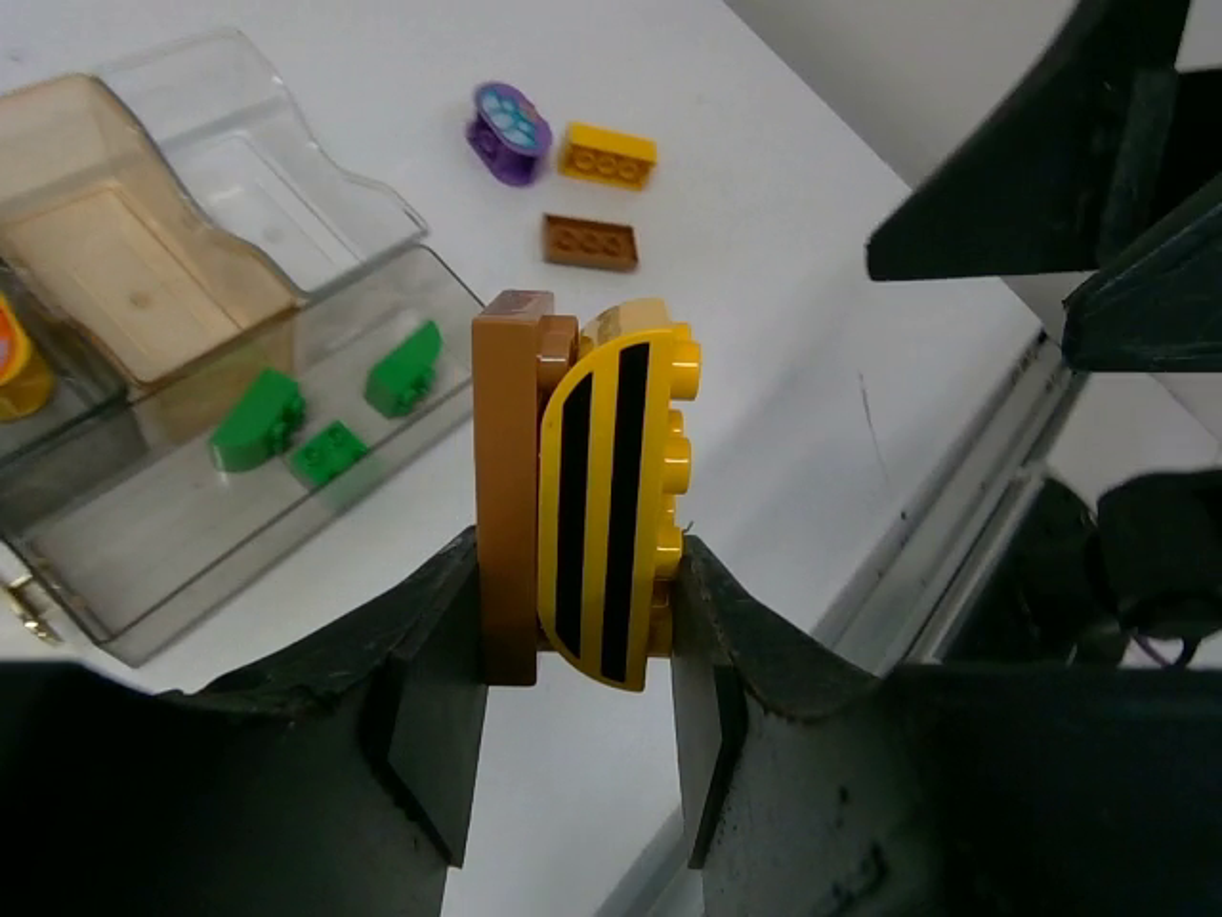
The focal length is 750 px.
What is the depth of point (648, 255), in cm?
52.2
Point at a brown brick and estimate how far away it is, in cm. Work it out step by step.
Location: (589, 241)
Opposite edges: (542, 238), (637, 250)
Size in the image = sqrt((637 - 542)^2 + (250 - 238)^2) = 96 px
Real size: about 6.5 cm
Distance = focal length * real size / size in the image = 750 * 6.5 / 96 = 50.8 cm
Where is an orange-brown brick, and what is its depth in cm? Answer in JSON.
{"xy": [512, 480], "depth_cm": 11.8}
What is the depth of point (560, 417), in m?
0.114
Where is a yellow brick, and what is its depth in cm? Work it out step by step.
Location: (608, 157)
Opposite edges: (561, 147), (653, 167)
Size in the image = sqrt((653 - 561)^2 + (167 - 147)^2) = 94 px
Real size: about 6.7 cm
Distance = focal length * real size / size in the image = 750 * 6.7 / 94 = 53.5 cm
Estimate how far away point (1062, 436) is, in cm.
58.8
